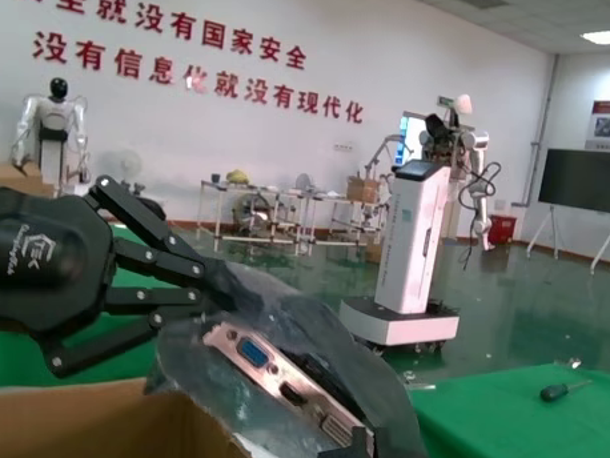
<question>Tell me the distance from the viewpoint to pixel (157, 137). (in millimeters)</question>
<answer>It's about 5521 mm away.</answer>
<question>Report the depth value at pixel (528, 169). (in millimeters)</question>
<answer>Approximately 7885 mm.</answer>
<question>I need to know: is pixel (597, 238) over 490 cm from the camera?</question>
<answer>yes</answer>
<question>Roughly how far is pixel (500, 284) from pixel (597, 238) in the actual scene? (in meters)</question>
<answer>Around 2.600 m.</answer>
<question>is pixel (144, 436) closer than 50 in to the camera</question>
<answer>yes</answer>
